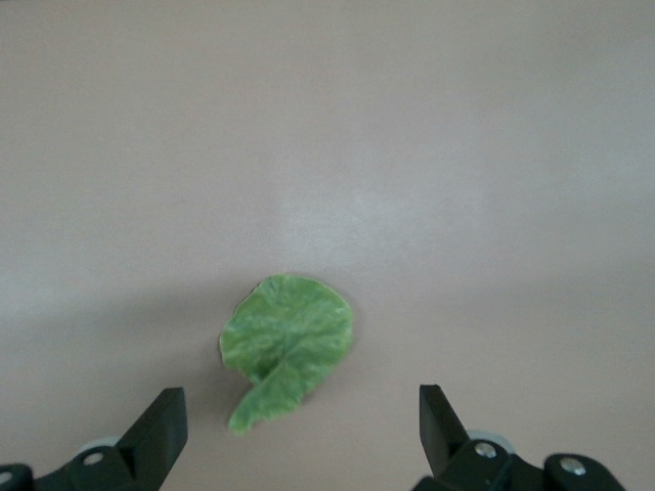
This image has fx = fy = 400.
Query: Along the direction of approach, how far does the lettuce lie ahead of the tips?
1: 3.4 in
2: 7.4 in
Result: 2
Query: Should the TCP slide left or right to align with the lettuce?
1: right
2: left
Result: 2
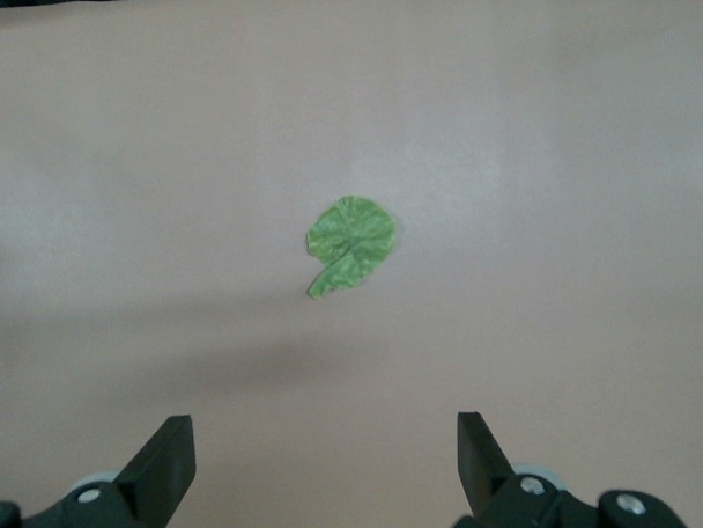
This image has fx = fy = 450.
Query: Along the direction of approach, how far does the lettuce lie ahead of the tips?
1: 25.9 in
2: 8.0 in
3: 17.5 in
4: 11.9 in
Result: 3
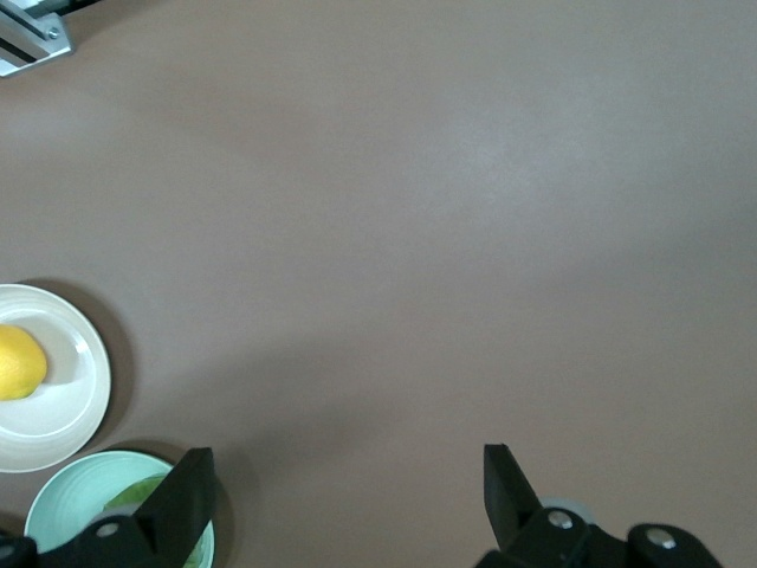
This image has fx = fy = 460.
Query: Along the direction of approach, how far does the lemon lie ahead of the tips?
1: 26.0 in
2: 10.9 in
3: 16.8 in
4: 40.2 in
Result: 2
